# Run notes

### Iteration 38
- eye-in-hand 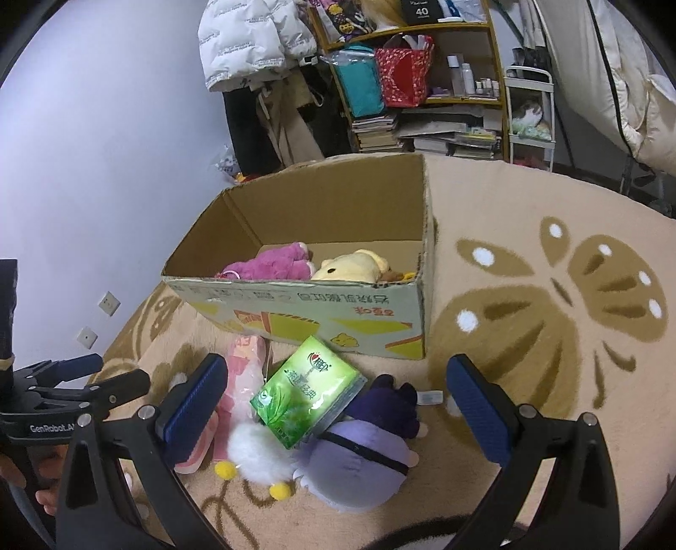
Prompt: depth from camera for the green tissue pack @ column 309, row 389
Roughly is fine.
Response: Close to 7 inches.

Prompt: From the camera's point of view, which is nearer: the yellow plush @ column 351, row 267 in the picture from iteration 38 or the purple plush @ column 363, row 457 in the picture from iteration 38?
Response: Looks like the purple plush.


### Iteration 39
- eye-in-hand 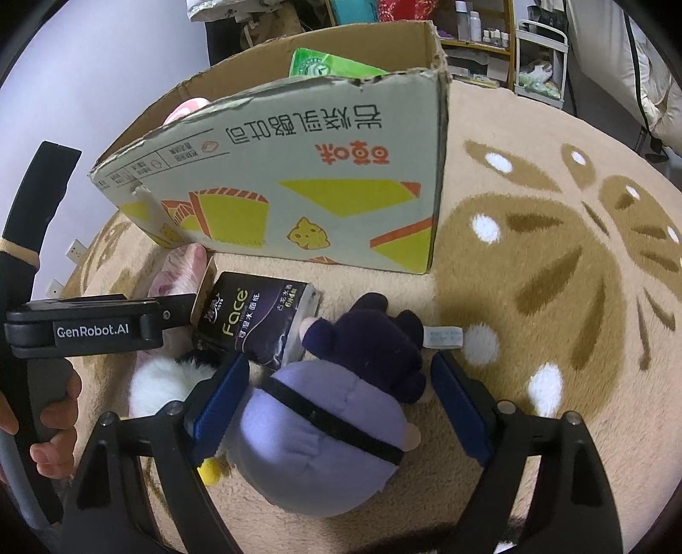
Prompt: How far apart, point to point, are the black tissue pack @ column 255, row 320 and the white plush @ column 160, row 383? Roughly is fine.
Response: About 2 inches.

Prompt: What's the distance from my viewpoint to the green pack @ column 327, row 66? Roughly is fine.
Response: 4 inches.

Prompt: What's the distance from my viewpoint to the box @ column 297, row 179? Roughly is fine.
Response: Somewhere near 4 inches.

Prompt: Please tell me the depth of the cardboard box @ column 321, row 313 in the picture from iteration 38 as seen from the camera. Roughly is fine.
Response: About 7 inches.

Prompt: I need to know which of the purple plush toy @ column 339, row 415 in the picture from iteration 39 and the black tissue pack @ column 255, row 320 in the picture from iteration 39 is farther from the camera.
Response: I'd go with the black tissue pack.


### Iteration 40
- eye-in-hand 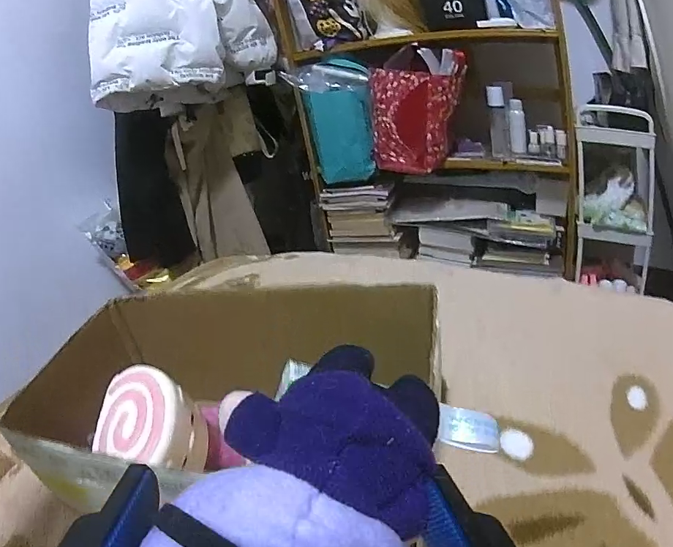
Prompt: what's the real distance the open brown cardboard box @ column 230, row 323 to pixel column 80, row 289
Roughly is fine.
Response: Just about 45 inches.

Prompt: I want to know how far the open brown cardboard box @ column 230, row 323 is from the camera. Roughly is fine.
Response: I'd estimate 12 inches.

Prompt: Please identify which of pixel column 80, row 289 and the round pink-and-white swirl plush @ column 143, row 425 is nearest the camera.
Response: The round pink-and-white swirl plush @ column 143, row 425, it seems.

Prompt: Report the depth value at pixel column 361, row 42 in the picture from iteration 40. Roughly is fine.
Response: 40 inches, roughly.

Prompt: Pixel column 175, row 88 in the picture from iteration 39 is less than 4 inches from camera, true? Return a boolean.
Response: false

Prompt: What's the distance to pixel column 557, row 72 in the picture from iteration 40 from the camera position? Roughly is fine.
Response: About 41 inches from the camera.

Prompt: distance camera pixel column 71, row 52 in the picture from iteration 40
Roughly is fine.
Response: The depth is 43 inches.

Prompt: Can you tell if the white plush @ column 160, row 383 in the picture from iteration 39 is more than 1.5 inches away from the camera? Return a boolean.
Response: true

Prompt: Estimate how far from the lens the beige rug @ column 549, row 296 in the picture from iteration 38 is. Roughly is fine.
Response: Around 8 inches.

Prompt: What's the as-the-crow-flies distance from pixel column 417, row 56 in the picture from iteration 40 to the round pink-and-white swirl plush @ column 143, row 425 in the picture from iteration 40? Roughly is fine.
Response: 39 inches

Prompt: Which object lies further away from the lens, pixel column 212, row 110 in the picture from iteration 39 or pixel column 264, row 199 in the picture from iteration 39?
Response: I think pixel column 264, row 199 in the picture from iteration 39.

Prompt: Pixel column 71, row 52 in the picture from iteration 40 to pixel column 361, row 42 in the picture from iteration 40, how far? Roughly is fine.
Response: Looks like 34 inches.

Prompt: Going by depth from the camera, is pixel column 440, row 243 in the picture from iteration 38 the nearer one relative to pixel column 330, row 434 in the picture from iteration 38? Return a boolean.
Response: false

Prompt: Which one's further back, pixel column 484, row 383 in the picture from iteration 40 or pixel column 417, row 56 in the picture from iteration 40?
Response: It's pixel column 417, row 56 in the picture from iteration 40.

